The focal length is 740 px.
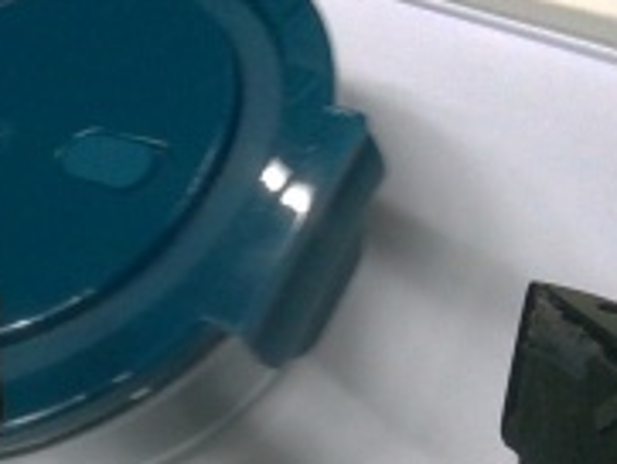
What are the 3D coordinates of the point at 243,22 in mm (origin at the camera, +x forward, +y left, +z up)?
(172, 15, 47)

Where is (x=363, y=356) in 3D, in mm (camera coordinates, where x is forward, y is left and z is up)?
(188, -13, -31)

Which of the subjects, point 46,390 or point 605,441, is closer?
point 605,441

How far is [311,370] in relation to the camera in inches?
7.39

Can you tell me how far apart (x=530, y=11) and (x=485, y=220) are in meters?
0.07

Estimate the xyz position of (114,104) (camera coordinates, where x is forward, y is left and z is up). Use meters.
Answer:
(0.165, 0.044, 0.029)

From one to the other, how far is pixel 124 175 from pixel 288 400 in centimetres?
7.1

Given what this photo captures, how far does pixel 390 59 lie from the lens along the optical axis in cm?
24.9

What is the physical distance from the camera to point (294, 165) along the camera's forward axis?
14.6cm

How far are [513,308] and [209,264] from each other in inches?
3.34

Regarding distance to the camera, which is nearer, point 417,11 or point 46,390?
point 46,390

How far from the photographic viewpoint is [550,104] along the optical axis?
0.736 ft

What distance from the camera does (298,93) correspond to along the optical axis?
0.16 m

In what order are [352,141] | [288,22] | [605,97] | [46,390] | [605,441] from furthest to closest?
[605,97] → [288,22] → [352,141] → [46,390] → [605,441]

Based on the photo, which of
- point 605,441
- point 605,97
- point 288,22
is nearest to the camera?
point 605,441

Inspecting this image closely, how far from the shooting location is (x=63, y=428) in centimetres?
11.9

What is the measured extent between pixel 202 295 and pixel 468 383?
0.07 meters

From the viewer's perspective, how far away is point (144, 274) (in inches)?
5.48

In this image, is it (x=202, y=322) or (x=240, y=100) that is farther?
(x=240, y=100)

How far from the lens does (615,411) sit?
8.1 cm

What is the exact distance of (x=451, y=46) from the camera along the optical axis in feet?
0.81

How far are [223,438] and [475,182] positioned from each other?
0.318 feet
